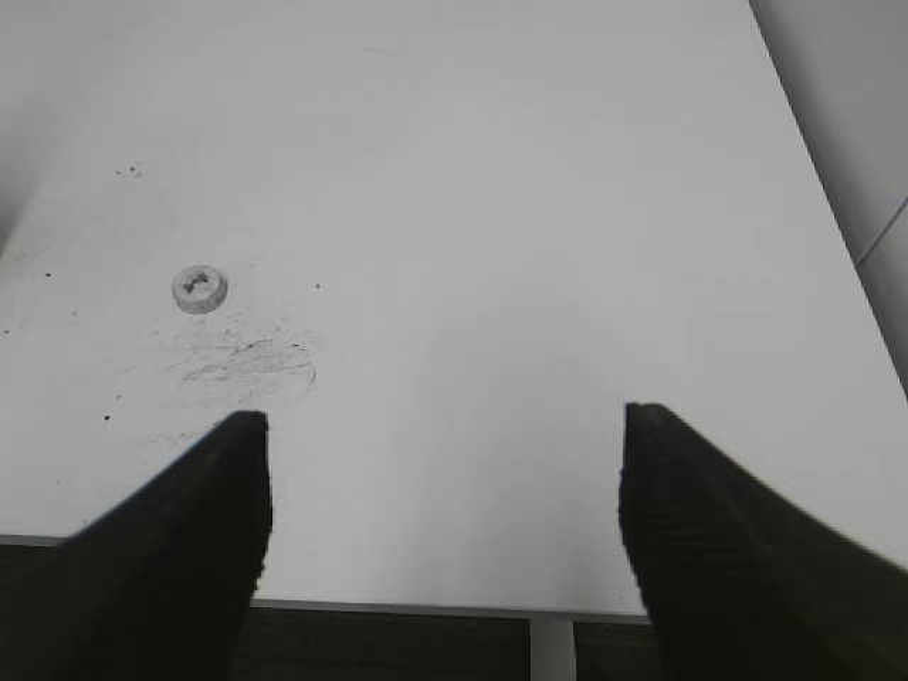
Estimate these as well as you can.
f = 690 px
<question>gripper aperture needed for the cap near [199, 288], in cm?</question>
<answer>3.2 cm wide.</answer>
